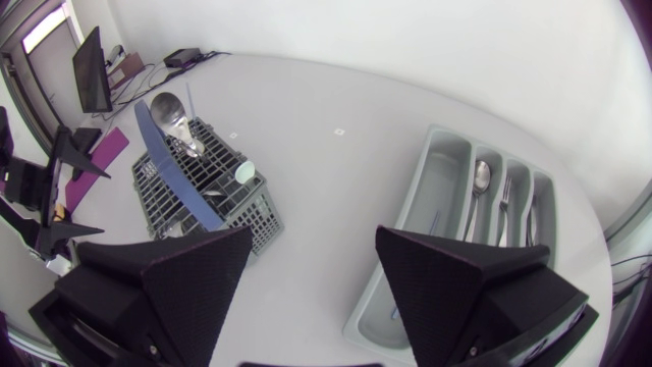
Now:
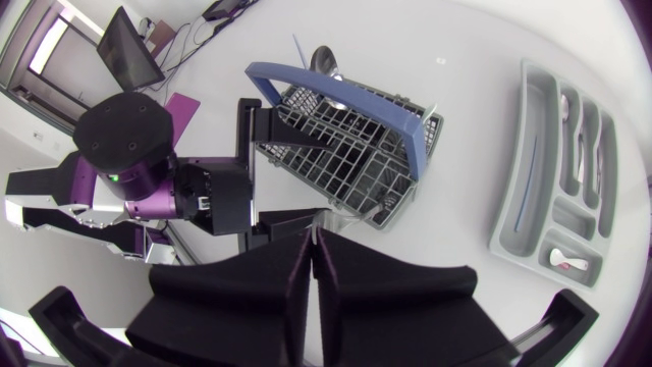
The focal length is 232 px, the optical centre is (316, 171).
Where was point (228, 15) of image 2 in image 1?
[182, 66]
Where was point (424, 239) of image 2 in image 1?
[270, 311]
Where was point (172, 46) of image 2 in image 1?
[133, 81]
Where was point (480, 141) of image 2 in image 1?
[357, 214]
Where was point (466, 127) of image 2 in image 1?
[343, 200]
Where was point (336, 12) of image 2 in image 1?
[262, 79]
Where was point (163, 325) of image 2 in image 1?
on the gripper
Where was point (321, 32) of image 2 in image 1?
[241, 96]
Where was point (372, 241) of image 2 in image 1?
hidden
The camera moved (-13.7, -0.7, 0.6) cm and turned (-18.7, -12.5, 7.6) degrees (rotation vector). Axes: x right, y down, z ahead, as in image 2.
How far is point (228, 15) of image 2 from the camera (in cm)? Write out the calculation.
Same point in image 1: (182, 66)
Lens distortion: too large to triangulate
Depth by eye ~ 79.8 cm
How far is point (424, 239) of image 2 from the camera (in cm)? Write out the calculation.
Same point in image 1: (270, 311)
Lens distortion: too large to triangulate
Depth by eye ~ 30.6 cm
